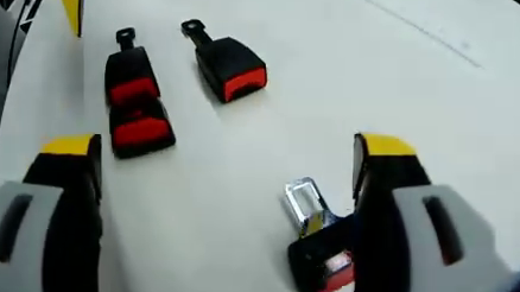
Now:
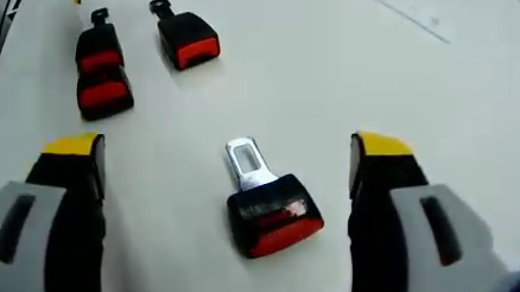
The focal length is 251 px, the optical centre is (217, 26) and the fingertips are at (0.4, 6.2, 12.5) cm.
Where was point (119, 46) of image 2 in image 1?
[153, 74]
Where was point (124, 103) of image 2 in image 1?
[164, 142]
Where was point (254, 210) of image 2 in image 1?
[318, 253]
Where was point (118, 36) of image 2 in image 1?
[150, 62]
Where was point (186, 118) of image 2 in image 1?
[236, 156]
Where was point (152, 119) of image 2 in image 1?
[196, 157]
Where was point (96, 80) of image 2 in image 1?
[131, 115]
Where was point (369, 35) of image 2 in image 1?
[408, 61]
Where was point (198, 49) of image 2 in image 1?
[246, 80]
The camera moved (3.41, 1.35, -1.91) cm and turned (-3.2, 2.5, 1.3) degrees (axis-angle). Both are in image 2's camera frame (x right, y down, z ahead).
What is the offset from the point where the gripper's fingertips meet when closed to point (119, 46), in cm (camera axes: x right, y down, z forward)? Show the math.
In image 1: (153, 74)
Lens distortion: too large to triangulate
Depth by eye ≈ 25.3 cm
Right of the camera ≈ -10.5 cm
Down from the camera ≈ 2.2 cm
From the fingertips = (right, down, depth) − fingertips = (-10.5, 2.2, 25.3) − (0.4, 6.2, 12.5) = (-10.9, -4.0, 12.8) cm
If I closed now, would that point be between the fingertips? no
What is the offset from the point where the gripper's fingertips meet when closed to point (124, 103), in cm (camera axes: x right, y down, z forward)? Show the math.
In image 1: (164, 142)
Lens distortion: too large to triangulate
Depth by eye ≈ 19.8 cm
Right of the camera ≈ -8.1 cm
Down from the camera ≈ 6.7 cm
From the fingertips = (right, down, depth) − fingertips = (-8.1, 6.7, 19.8) − (0.4, 6.2, 12.5) = (-8.5, 0.5, 7.3) cm
If I closed now, would that point be between the fingertips? no
